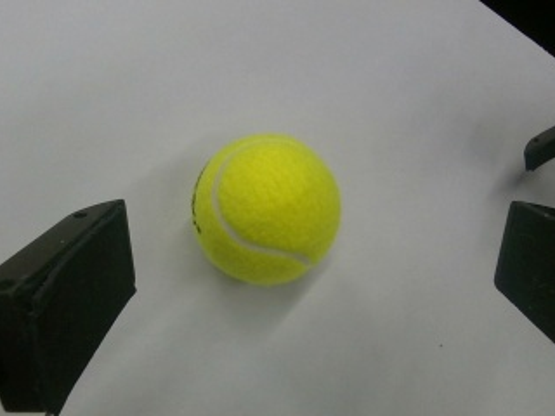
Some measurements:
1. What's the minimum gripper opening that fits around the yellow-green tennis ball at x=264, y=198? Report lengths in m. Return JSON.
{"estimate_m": 0.059}
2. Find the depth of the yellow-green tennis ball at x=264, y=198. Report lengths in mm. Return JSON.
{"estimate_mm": 138}
